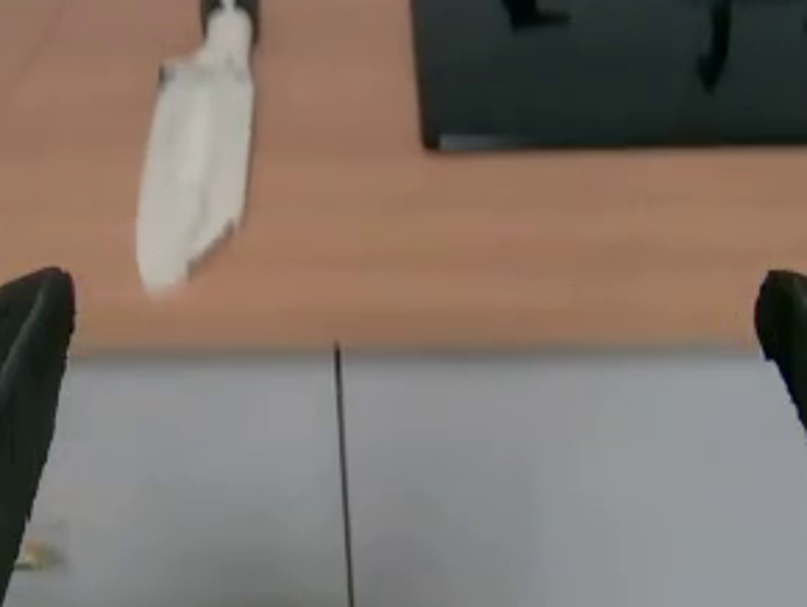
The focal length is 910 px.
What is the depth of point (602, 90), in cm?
38.7
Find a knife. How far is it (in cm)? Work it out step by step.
Position in the image: (198, 132)
Edge pixels: (150, 117), (252, 133)
Span in the image = sqrt((252 - 150)^2 + (133 - 117)^2) = 103 px
Physical span ≈ 4.0 cm
Distance = focal length * physical span / span in the image = 910 * 4.0 / 103 = 35.3 cm
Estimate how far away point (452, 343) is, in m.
0.312
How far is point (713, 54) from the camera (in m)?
0.410
